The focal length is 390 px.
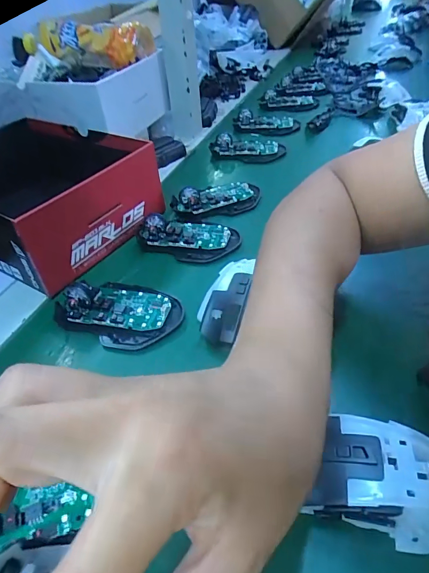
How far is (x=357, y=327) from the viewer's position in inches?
13.27

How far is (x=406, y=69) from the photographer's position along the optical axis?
914 mm

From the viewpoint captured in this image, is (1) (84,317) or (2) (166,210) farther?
(2) (166,210)

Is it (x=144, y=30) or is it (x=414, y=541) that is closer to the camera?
(x=414, y=541)

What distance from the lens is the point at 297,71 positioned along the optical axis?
87.1 cm

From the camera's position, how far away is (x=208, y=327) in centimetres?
33.2

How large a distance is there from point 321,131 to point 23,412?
0.677m

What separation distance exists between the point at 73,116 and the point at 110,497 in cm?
52.4

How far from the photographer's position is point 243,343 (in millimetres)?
194

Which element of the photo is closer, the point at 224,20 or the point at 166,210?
the point at 166,210

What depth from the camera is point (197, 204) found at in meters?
0.485

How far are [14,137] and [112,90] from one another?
148 millimetres

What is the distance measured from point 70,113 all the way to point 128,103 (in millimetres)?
104

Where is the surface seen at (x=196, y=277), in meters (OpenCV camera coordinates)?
(-0.019, -0.009, 0.415)

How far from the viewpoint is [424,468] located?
8.85 inches

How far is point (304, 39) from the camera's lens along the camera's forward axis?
3.562 feet

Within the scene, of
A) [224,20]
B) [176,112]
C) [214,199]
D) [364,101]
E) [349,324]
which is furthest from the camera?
[224,20]

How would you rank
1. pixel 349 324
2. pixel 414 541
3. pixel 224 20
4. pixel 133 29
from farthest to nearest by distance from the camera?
1. pixel 224 20
2. pixel 133 29
3. pixel 349 324
4. pixel 414 541

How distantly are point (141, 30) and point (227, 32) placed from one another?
597mm

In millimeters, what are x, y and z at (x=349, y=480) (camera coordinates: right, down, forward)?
(74, 107, 215)

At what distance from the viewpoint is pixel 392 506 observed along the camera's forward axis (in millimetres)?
203

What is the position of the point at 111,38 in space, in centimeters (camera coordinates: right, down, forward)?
(-14.5, -34.9, 55.1)

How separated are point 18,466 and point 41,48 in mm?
651
